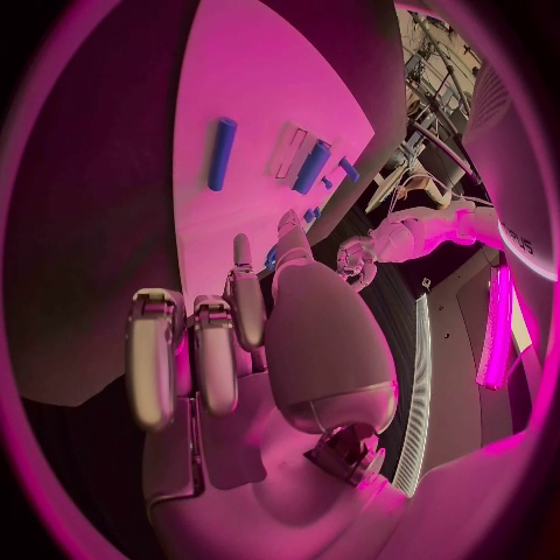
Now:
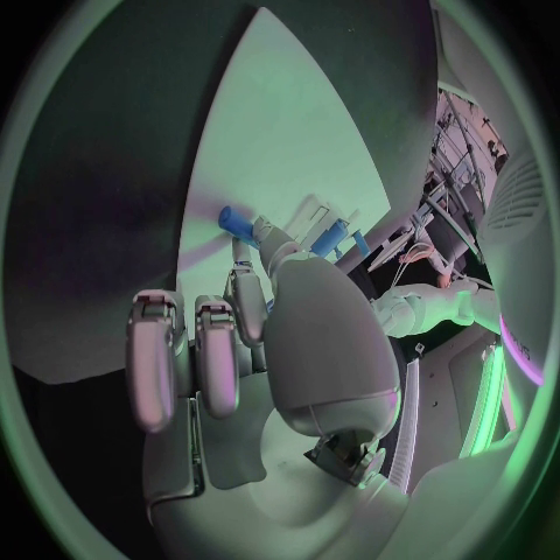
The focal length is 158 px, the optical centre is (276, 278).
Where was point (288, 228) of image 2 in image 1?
[273, 158]
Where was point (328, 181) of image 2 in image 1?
[302, 106]
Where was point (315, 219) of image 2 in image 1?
[296, 144]
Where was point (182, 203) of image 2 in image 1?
[171, 149]
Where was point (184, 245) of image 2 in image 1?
[178, 191]
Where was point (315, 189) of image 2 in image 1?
[291, 115]
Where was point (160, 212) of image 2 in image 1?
[153, 163]
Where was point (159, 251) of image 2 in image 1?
[156, 204]
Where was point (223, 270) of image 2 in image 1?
[218, 213]
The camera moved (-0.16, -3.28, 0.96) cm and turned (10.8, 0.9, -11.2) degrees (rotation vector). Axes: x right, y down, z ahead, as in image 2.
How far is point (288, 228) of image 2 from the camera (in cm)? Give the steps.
Match in image 1: (273, 158)
Lens distortion: too large to triangulate
Depth ≈ 17.2 cm
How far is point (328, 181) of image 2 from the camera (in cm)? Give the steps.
Match in image 1: (302, 106)
Lens distortion: too large to triangulate
Depth ≈ 14.0 cm
